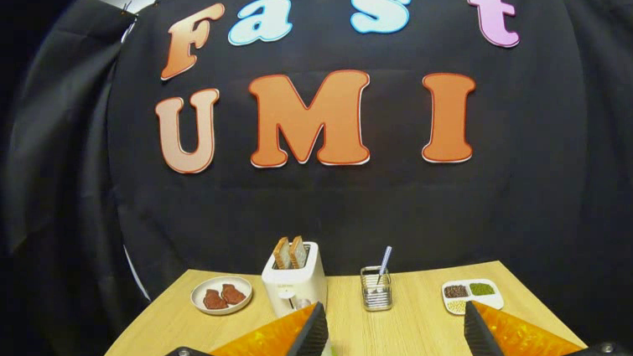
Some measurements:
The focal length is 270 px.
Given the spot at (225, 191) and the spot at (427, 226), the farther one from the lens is the spot at (225, 191).
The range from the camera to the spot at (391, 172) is 75.2 cm.
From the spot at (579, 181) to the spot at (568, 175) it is 6.3 cm.
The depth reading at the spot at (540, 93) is 62.4 cm.
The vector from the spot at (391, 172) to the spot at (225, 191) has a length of 53.5 cm.
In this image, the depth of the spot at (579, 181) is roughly 60.0 cm.
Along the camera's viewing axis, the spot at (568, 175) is 61.3 cm out.
